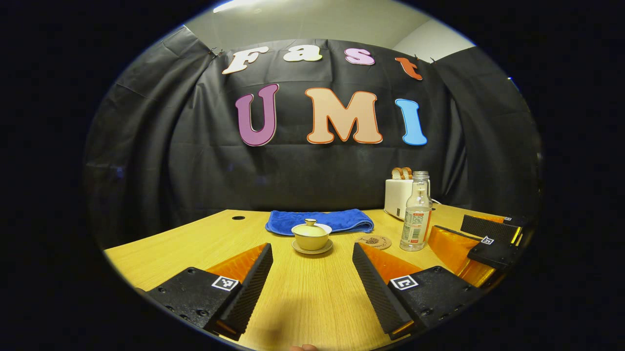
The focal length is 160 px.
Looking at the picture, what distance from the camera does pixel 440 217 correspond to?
1.345 feet

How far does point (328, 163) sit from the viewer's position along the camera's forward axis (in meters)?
0.668

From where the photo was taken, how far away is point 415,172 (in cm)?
27.7

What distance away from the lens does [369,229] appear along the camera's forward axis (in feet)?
1.335

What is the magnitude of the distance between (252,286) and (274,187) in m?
0.621

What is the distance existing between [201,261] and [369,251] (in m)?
0.304

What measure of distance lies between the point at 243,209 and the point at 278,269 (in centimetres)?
53.7

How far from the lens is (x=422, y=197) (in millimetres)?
258

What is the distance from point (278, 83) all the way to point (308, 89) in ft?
0.581

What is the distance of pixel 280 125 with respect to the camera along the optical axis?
0.657 metres

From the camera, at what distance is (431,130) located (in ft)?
2.091

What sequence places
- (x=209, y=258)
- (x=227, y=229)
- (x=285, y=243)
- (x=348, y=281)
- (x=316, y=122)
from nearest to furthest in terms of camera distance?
1. (x=348, y=281)
2. (x=209, y=258)
3. (x=285, y=243)
4. (x=227, y=229)
5. (x=316, y=122)

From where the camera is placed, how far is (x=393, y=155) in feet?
2.152

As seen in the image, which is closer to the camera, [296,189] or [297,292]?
[297,292]

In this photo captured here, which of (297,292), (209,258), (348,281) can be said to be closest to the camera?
(297,292)

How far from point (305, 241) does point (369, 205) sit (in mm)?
488

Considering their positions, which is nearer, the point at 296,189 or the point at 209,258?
the point at 209,258

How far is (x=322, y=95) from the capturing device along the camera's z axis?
2.046ft

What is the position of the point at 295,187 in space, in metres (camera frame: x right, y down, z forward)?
(-0.075, 0.043, 0.682)

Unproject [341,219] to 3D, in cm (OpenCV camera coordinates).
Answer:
(9.3, 14.6, 47.5)

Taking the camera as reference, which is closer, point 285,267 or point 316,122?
point 285,267

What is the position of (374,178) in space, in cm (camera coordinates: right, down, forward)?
(28.2, -0.3, 66.8)

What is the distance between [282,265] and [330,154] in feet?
1.755
